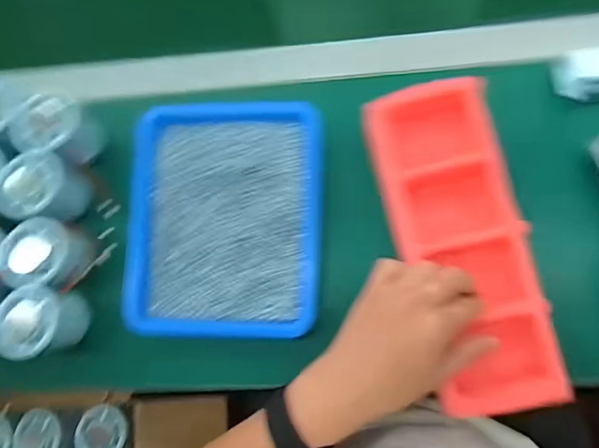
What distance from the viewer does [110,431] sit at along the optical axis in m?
0.478

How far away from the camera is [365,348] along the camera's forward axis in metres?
0.319

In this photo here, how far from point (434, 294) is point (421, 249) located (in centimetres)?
5.7

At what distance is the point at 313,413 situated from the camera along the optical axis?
1.025ft

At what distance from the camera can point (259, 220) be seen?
41.7 cm

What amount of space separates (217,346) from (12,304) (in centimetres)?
21.1

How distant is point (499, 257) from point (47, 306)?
0.381 metres

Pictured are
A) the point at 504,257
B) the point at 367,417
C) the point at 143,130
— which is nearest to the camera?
the point at 367,417

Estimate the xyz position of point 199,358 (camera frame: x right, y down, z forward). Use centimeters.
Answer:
(-11.5, 15.5, 50.2)

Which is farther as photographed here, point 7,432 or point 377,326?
point 7,432

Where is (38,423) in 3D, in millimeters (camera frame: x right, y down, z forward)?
(-294, 226, 490)

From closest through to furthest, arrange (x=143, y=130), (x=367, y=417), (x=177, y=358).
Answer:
(x=367, y=417) → (x=143, y=130) → (x=177, y=358)

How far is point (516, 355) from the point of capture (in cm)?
33.9

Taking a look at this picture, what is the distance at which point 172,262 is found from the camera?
423 mm

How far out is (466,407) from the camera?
34.3 centimetres

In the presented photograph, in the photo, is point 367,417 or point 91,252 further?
point 91,252

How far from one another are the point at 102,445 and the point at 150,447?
51 millimetres

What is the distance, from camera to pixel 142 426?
0.497 meters

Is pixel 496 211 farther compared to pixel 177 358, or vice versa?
pixel 177 358

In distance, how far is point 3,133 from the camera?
40.8 cm

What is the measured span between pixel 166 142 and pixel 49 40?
33.54 inches

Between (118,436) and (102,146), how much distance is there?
0.317 m

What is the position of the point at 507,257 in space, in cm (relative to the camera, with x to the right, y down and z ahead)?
(16.9, 2.8, 35.5)
